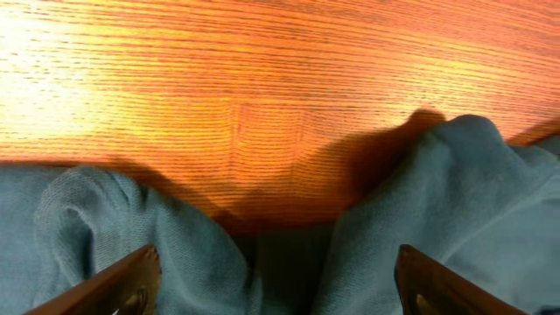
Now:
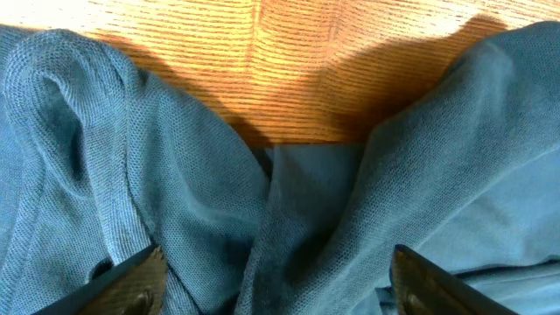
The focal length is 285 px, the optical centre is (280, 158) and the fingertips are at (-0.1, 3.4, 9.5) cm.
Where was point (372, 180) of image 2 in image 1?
[336, 267]
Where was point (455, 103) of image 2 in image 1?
[401, 193]
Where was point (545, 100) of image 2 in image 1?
[481, 179]
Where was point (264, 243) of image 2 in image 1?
out of view
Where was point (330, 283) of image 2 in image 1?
out of view
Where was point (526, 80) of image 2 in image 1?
[462, 163]
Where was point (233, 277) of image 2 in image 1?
out of view
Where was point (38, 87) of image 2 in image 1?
[63, 214]
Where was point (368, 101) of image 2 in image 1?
[337, 186]
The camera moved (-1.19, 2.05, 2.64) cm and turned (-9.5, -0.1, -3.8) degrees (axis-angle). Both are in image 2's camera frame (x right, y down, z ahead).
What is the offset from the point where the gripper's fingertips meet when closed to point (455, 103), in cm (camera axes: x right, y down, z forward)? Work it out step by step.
Same point in image 1: (401, 193)
Lens distortion: small
Corrected for the turn = (401, 193) rotated by (9.5, 0.1, 3.8) degrees = (400, 153)
Shift in x = 400 − 455 = -55 px
Pixels from centre = 400 − 280 = 120 px
Depth = (focal length × move right − pixels from centre × move ahead) ÷ shift = (285 × (-1.19) − 120 × 2.64) ÷ (-55) = (-339.15 − 316.8) ÷ (-55) = -655.95 ÷ (-55) = 11.9 cm
Right of the camera = (x − centre x) × depth ÷ focal length = (455 − 280) × 11.9 ÷ 285 = 7.3 cm
Down from the camera = (y − centre y) × depth ÷ focal length = (103 − 158) × 11.9 ÷ 285 = -2.3 cm
From the fingertips = (right, down, depth) − fingertips = (7.3, -2.3, 11.9) − (-0.1, 3.4, 9.5) = (7.4, -5.7, 2.4) cm
Between the fingers? no
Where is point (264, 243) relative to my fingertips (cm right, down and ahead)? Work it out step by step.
Same point in image 1: out of view, so can't triangulate
Depth ≈ 12.9 cm
Right of the camera = (x − centre x) × depth ÷ focal length = (264 − 280) × 12.9 ÷ 285 = -0.7 cm
Down from the camera = (y − centre y) × depth ÷ focal length = (243 − 158) × 12.9 ÷ 285 = 3.8 cm
From the fingertips = (right, down, depth) − fingertips = (-0.7, 3.8, 12.9) − (-0.1, 3.4, 9.5) = (-0.6, 0.4, 3.4) cm
Between the fingers? no
